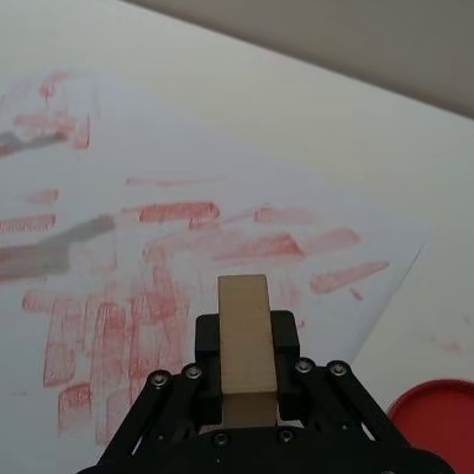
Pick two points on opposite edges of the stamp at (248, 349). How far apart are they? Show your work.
Physical size ≈ 1.6 cm
Opposite edges: (220, 352), (273, 348)
Apparent size = √((273 - 220)² + (352 - 348)²) = 53 px
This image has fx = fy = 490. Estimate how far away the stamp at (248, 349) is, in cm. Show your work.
Depth = focal length × physical size / apparent size = 490 × 1.6 / 53 = 14.8 cm
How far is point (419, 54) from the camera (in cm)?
34.7
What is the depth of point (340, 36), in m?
0.370
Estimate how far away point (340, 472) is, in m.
0.099
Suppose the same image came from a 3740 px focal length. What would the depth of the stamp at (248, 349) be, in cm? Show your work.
Depth = focal length × physical size / apparent size = 3740 × 1.6 / 53 = 112.9 cm
